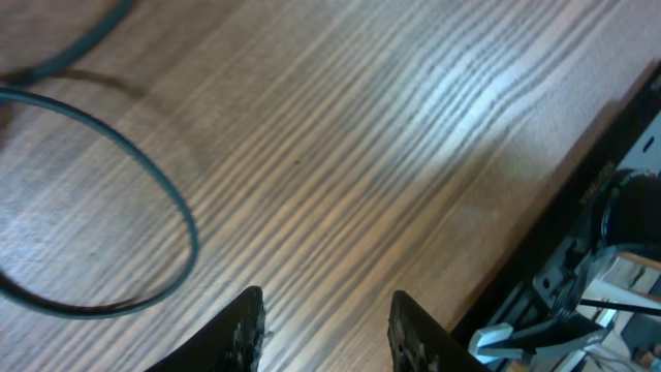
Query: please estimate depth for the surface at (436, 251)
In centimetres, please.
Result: From the lens, the surface at (436, 251) is about 24.4 centimetres away.
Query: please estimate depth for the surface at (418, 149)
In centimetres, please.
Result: From the lens, the surface at (418, 149) is about 21.7 centimetres away.
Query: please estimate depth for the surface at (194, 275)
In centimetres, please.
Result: From the lens, the surface at (194, 275) is about 17.8 centimetres away.
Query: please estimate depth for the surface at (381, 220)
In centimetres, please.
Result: From the lens, the surface at (381, 220) is about 21.8 centimetres away.
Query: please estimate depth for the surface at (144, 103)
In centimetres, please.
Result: From the lens, the surface at (144, 103) is about 15.1 centimetres away.
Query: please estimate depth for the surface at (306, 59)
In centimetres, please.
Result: From the lens, the surface at (306, 59) is about 17.6 centimetres away.
